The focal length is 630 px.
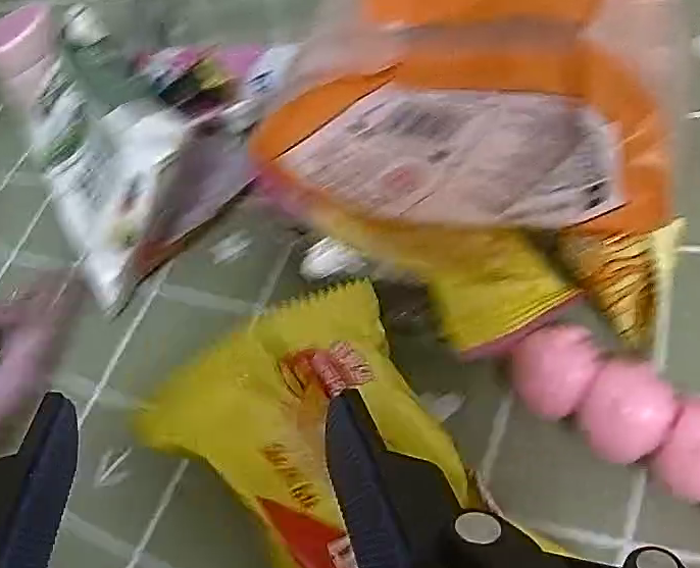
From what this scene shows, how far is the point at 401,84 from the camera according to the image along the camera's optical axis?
22.7cm

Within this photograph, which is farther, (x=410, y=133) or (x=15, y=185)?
(x=15, y=185)

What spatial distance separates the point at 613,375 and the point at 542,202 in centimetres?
5.0

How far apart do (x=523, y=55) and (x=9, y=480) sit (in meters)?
0.198

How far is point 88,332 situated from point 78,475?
63 mm

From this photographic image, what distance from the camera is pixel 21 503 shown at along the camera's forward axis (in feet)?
0.258

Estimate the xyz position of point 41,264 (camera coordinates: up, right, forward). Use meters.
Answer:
(0.008, -0.145, 0.272)

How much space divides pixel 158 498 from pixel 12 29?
269 mm

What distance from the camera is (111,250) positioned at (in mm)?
226

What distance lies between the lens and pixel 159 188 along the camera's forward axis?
216 millimetres

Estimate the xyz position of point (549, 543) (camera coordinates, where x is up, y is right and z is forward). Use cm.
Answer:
(-7.2, 5.9, 16.2)

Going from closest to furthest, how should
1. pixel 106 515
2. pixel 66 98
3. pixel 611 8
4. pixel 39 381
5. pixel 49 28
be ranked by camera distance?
1. pixel 611 8
2. pixel 106 515
3. pixel 39 381
4. pixel 66 98
5. pixel 49 28

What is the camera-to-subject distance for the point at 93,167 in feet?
0.782

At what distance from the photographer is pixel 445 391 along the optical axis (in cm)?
19.6

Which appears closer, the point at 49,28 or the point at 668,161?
the point at 668,161

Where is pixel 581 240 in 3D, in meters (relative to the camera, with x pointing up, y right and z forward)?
(0.012, 0.070, 0.181)

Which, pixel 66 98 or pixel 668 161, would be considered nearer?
pixel 668 161

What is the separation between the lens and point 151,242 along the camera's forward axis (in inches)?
9.16

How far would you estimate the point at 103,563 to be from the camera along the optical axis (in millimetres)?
184

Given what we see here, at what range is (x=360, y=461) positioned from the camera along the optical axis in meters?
0.103

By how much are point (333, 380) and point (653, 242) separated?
0.329 ft

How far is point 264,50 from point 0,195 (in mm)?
171

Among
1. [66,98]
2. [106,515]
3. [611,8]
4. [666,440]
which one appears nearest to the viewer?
[666,440]
